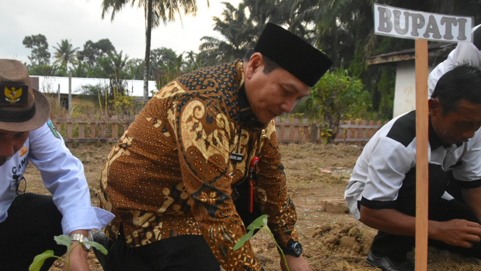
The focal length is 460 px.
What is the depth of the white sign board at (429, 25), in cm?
165.7
